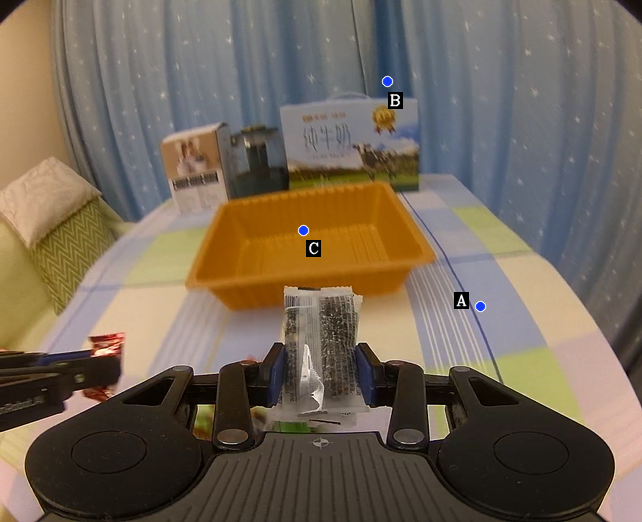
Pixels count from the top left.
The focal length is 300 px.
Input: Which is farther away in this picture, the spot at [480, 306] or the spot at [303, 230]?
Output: The spot at [303, 230]
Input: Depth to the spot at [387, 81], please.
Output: 0.680 m
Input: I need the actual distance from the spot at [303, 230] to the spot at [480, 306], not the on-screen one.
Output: 0.293 m
